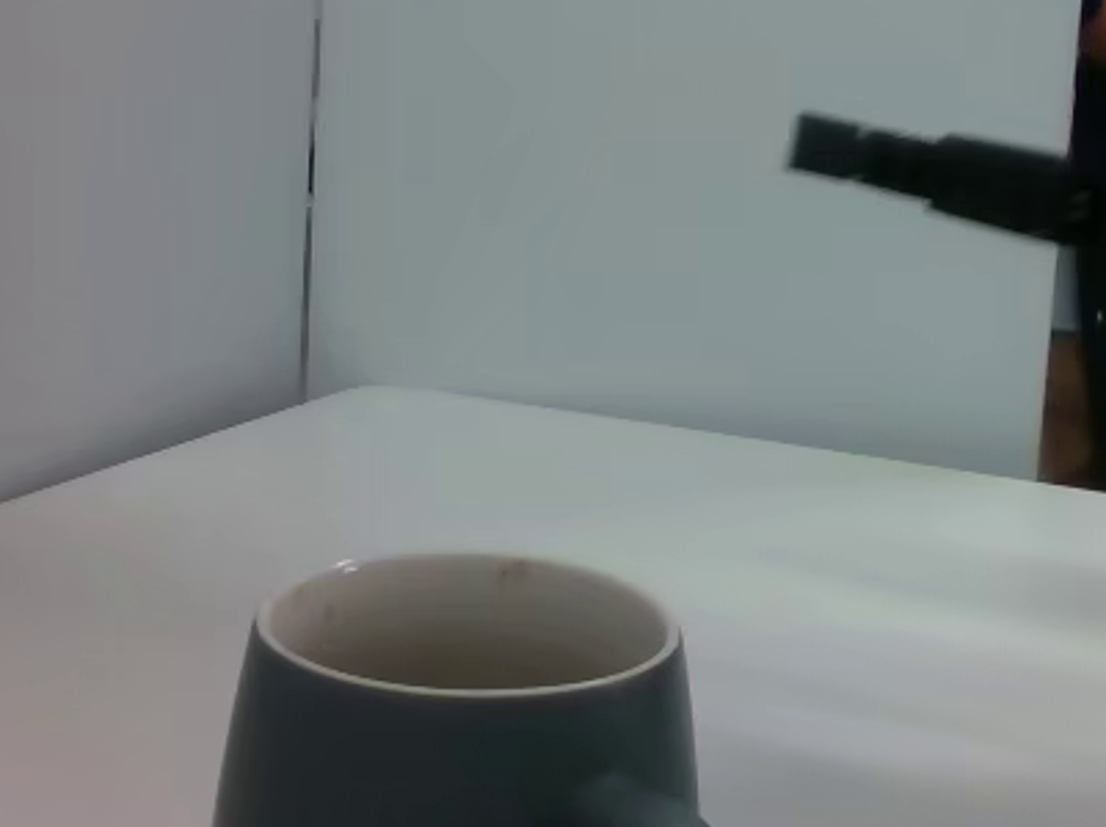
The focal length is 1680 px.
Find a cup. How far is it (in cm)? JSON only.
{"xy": [461, 723], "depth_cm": 27.2}
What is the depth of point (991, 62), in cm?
83.3
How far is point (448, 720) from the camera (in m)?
0.272
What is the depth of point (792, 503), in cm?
73.4
